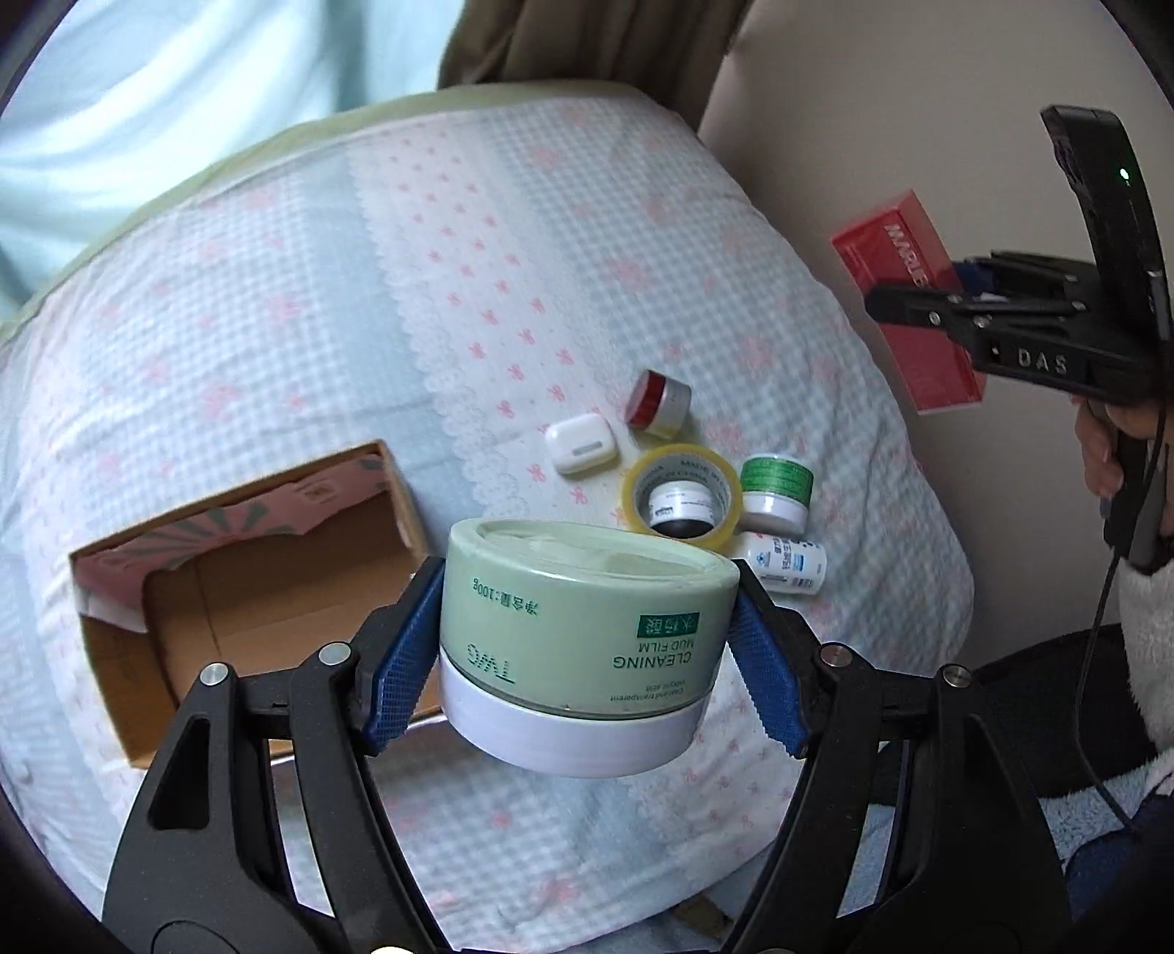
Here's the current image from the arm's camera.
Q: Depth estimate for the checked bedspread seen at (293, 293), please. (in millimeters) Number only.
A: 368
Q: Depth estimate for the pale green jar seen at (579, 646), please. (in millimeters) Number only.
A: 71
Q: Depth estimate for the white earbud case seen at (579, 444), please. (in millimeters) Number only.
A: 379
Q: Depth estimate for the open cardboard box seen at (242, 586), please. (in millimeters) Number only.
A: 286
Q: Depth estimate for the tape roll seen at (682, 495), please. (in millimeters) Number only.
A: 358
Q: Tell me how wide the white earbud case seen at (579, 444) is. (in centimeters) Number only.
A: 5.7
